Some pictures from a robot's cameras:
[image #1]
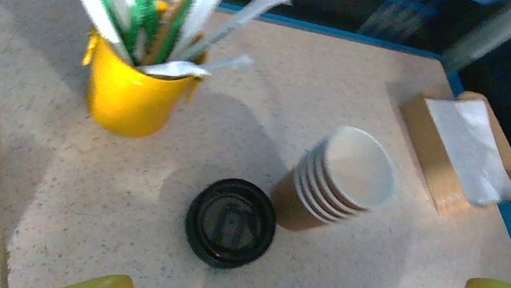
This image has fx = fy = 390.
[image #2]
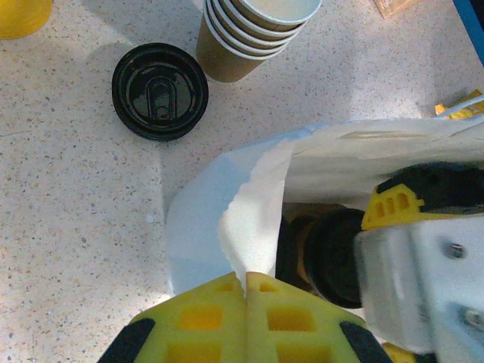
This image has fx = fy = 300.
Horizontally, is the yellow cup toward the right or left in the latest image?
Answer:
left
